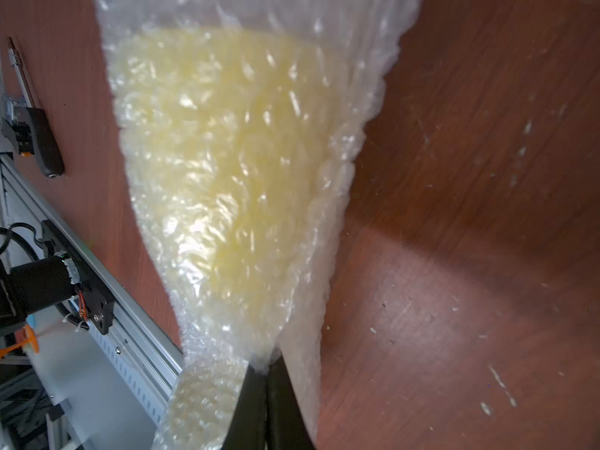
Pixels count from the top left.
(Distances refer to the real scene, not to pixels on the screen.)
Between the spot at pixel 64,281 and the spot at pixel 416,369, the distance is 42.3 centimeters.
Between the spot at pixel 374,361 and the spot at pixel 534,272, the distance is 8.7 centimeters.
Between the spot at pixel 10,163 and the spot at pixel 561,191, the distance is 68.7 centimeters.
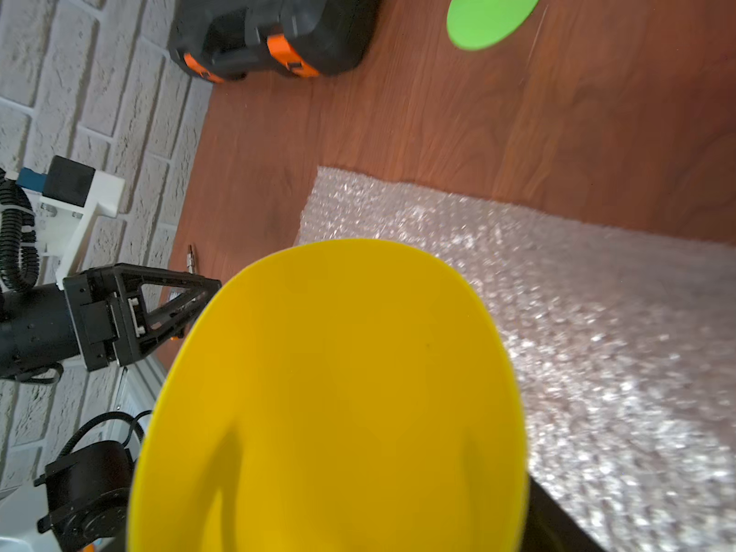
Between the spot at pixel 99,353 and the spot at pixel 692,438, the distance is 36.8 centimeters.
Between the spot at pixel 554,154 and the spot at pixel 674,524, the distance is 20.2 centimeters.
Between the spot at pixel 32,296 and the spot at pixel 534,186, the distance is 36.9 centimeters.
